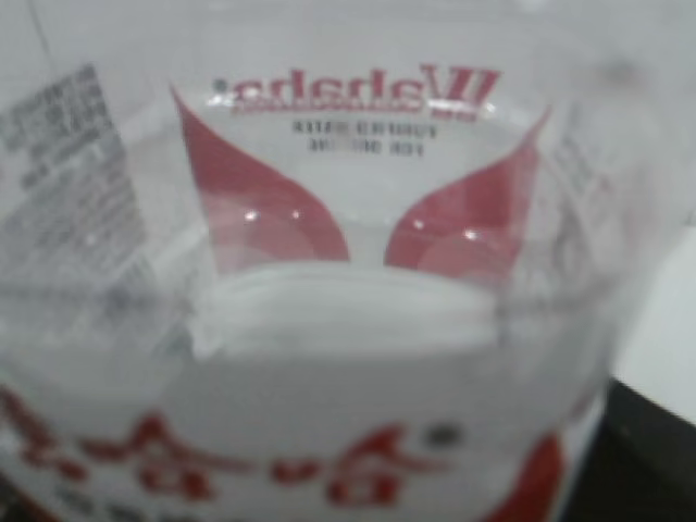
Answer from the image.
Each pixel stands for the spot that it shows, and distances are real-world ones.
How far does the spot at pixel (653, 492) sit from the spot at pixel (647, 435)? 1cm
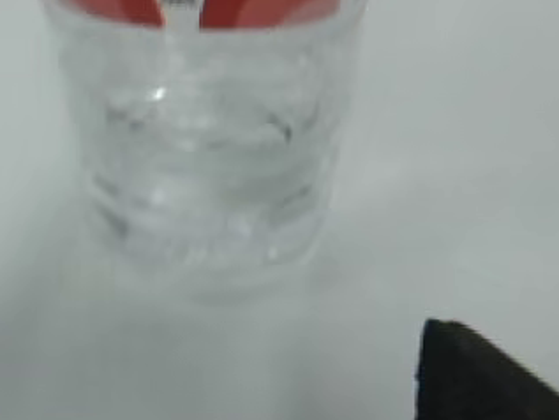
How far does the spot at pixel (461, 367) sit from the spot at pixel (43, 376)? 15cm
